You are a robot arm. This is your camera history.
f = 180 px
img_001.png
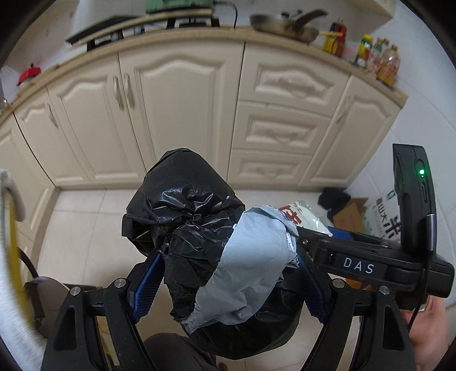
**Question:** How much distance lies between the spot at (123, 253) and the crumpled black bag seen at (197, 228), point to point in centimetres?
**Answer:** 85.8

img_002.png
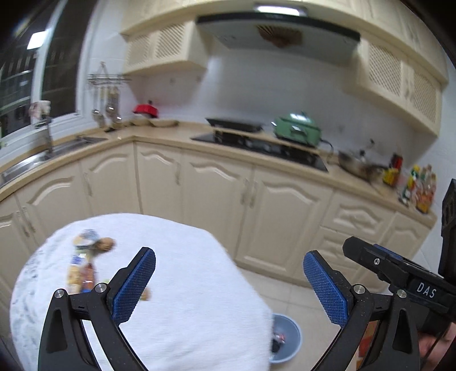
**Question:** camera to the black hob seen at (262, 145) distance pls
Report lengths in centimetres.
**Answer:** 99.3

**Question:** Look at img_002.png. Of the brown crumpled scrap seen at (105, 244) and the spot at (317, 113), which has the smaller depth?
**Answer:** brown crumpled scrap seen at (105, 244)

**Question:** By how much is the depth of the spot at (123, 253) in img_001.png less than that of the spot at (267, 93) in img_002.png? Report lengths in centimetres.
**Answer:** 45.9

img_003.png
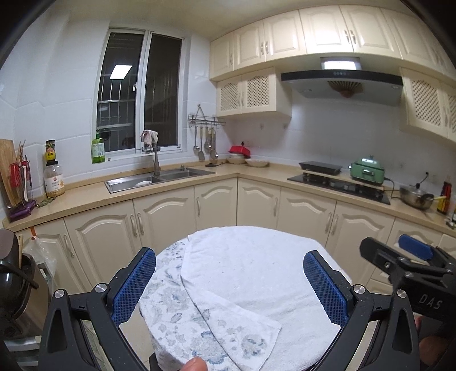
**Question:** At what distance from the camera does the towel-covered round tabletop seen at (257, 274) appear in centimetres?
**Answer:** 40.5

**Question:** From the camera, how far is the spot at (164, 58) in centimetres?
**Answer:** 145.1

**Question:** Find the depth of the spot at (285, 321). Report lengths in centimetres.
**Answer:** 26.8

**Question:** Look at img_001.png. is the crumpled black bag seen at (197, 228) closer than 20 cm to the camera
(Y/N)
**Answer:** Y

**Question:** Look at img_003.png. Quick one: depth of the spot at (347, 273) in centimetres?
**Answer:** 107.5

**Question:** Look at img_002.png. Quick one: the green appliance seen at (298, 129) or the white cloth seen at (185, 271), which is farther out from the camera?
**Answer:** green appliance

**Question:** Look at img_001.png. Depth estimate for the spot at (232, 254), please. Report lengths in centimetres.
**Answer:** 7.8

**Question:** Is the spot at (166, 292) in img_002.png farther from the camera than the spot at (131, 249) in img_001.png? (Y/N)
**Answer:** N

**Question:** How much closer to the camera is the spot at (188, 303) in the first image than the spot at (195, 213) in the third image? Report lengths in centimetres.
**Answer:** 131.2

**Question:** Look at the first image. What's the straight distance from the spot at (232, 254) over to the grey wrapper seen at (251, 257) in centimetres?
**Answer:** 0.9

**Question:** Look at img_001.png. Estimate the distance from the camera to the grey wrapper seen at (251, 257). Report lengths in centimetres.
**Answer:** 7.7

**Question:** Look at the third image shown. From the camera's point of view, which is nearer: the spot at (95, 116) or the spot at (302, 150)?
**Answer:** spot at (95, 116)

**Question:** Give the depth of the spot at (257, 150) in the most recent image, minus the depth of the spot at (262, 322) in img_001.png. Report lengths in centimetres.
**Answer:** 209.6

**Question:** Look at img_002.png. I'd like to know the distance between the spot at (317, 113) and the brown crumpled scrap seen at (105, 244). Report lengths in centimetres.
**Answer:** 144.9

